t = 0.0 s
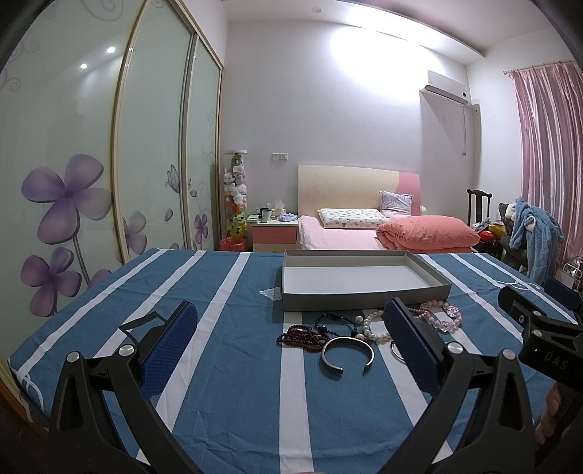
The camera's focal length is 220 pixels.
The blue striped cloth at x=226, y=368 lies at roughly 0.23 m from the camera.
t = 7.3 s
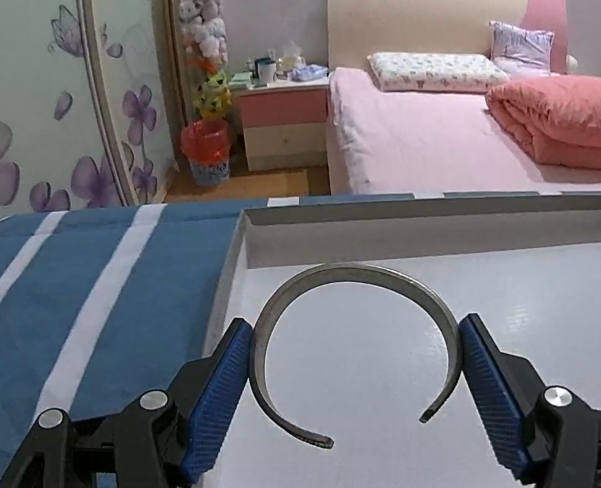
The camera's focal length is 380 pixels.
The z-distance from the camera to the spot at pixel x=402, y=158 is 1.09 m.
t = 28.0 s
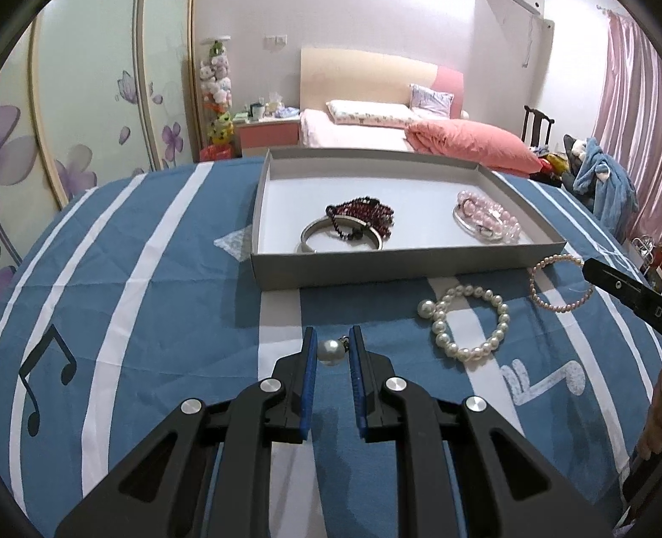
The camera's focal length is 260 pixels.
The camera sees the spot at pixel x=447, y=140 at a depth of 1.05 m.
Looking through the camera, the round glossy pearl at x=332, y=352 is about 0.12 m away.
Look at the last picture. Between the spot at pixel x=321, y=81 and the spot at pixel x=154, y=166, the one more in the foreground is the spot at pixel x=154, y=166.
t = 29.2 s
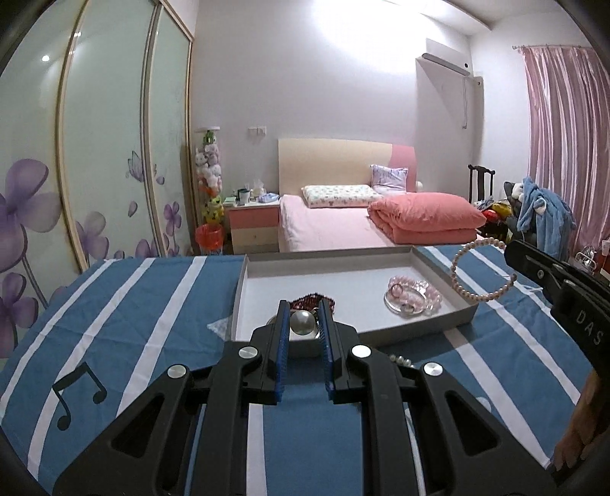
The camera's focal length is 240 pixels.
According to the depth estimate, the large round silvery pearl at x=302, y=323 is 0.12 m from the camera.
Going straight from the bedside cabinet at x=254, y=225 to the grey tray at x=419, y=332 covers 1.93 m.
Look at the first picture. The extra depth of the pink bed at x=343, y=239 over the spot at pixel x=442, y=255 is 1.16 m.
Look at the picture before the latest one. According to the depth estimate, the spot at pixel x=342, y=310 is 0.18 m from the camera.
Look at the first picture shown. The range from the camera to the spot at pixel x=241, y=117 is 2.23 m.
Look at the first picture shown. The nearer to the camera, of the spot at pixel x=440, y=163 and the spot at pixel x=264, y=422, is the spot at pixel x=264, y=422.
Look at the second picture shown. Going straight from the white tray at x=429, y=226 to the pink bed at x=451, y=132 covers 1.11 m.
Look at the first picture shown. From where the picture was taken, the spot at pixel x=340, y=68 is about 2.07 m away.
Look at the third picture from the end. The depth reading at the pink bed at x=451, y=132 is 1.22 m.
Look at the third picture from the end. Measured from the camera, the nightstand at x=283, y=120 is 1.87 m away.
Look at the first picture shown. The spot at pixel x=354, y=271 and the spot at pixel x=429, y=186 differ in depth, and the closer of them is the spot at pixel x=354, y=271.
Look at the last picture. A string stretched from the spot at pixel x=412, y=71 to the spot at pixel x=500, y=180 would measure 1.68 m.
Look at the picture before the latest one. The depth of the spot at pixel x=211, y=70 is 1.36 m.
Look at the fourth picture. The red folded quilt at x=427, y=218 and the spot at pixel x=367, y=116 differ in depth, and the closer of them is the red folded quilt at x=427, y=218.
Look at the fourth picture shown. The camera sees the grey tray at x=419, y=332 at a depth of 0.25 m.
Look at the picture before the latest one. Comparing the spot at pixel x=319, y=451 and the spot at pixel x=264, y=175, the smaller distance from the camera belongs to the spot at pixel x=319, y=451.
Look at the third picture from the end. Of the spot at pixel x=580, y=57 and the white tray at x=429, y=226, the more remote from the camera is the spot at pixel x=580, y=57.
